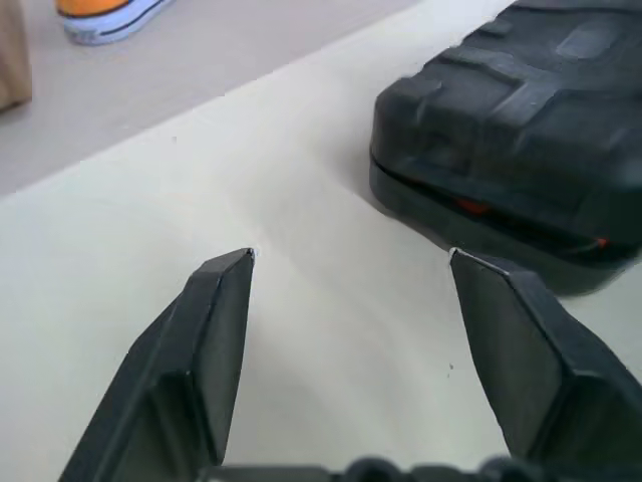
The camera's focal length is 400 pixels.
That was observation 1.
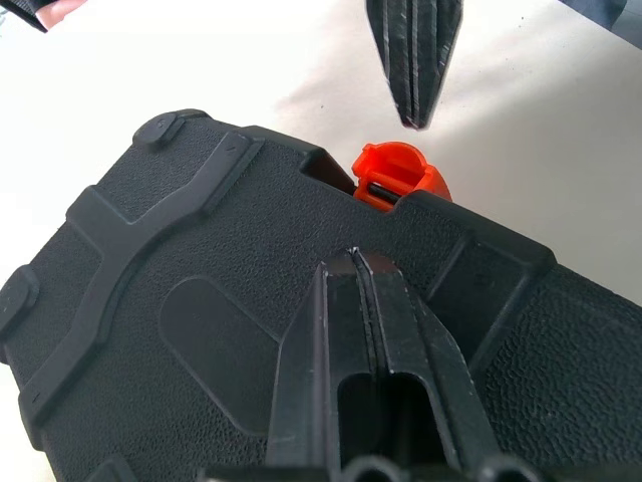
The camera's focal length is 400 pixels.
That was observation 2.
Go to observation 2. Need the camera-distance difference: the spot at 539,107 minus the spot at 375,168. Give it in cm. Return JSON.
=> {"value_cm": 5.4}
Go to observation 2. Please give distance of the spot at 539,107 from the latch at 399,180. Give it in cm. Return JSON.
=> {"value_cm": 9.8}
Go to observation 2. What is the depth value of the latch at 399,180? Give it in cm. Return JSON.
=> {"value_cm": 12.3}
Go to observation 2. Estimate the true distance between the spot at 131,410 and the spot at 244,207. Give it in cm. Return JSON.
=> {"value_cm": 7.0}
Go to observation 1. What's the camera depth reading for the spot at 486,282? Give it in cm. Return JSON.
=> {"value_cm": 8.3}
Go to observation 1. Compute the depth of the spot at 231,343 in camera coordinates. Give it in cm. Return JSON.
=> {"value_cm": 7.7}
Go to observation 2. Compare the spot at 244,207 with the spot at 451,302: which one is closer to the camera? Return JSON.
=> {"value": "spot at 451,302"}
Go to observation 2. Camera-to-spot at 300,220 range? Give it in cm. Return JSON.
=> {"value_cm": 11.7}
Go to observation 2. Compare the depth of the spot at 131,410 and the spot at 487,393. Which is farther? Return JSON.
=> {"value": "spot at 131,410"}
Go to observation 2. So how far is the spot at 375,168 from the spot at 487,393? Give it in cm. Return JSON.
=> {"value_cm": 6.9}
